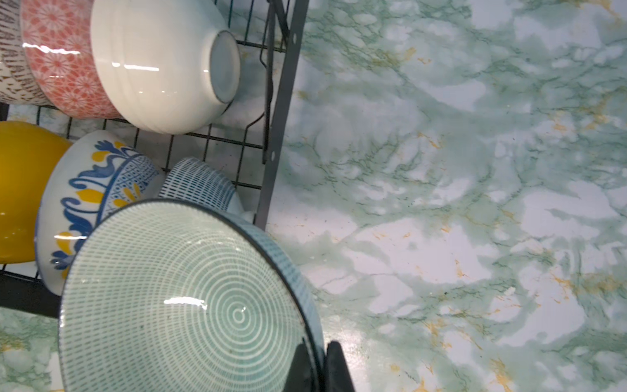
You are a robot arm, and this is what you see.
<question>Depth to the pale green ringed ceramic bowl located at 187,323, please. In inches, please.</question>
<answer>It's roughly 5 inches from the lens.</answer>
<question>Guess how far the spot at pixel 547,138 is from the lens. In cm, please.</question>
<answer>I'd estimate 28 centimeters.</answer>
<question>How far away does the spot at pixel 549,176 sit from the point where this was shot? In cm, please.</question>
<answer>Estimated at 28 centimeters.</answer>
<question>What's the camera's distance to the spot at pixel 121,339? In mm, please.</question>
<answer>125 millimeters, roughly.</answer>
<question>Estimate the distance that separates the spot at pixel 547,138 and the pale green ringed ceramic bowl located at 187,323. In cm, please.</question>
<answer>approx 35 centimeters</answer>
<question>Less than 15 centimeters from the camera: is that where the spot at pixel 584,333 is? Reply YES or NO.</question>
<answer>NO</answer>
